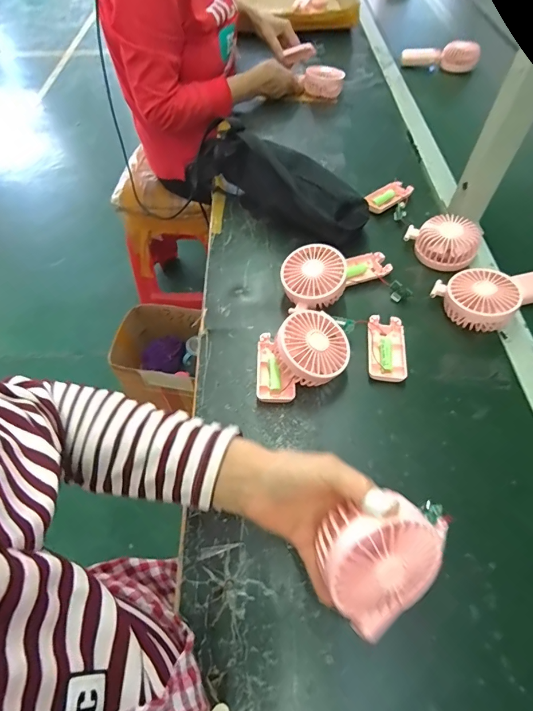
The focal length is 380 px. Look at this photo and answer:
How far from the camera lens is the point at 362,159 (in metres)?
0.75

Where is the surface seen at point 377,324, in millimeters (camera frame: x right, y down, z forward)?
(148, -42, 510)

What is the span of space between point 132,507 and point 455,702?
3.079 feet

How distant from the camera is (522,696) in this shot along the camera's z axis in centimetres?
31.1

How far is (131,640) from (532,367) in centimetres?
51.2

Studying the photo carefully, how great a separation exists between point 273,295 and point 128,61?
0.54 meters

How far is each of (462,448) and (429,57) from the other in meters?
1.00

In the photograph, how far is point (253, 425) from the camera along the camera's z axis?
1.467 ft

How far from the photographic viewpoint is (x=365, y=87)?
2.966 ft

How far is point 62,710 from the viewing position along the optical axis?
16.4 centimetres

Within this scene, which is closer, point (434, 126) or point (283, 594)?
point (283, 594)

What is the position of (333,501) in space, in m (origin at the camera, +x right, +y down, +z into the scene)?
(0.053, 0.114, 0.298)

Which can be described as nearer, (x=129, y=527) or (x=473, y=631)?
(x=473, y=631)

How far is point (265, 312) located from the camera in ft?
1.74

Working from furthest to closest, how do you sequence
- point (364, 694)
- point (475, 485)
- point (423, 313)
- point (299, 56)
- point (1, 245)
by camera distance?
point (1, 245) > point (299, 56) > point (423, 313) > point (475, 485) > point (364, 694)

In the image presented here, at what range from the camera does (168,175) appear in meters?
0.93

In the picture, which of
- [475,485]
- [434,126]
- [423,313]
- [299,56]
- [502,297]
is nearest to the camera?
[475,485]

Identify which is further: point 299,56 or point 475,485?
point 299,56

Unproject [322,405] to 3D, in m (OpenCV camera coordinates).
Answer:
(0.069, 0.061, 0.463)

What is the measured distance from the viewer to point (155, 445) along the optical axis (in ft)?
1.01

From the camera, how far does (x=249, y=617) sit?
0.34m

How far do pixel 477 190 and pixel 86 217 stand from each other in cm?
153.3

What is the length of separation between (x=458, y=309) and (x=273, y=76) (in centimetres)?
64.9
